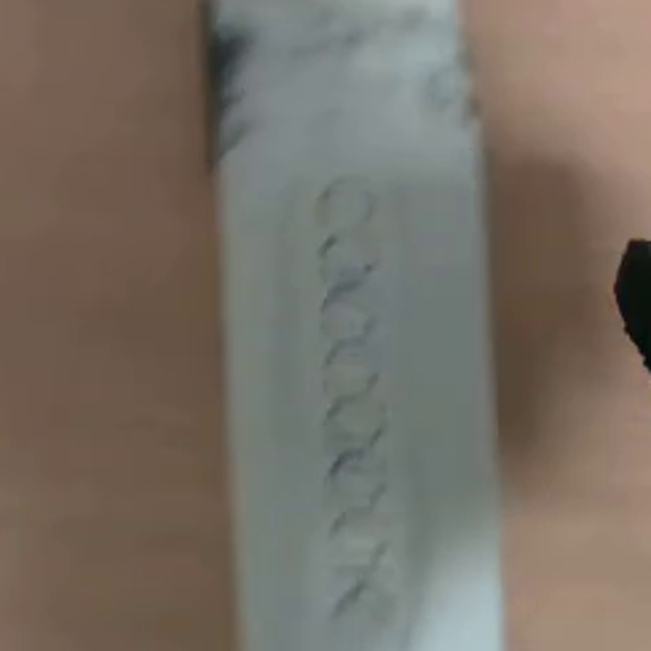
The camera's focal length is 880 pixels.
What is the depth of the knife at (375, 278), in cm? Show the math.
Physical size ≈ 5.2 cm
Opposite edges: (223, 288), (488, 272)
Size in the image = √((488 - 223)² + (288 - 272)²) = 265 px
Depth = focal length · physical size / size in the image = 880 · 5.2 / 265 = 17.3 cm
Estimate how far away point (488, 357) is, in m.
0.171
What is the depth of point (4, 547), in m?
0.164
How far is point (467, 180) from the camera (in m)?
0.172
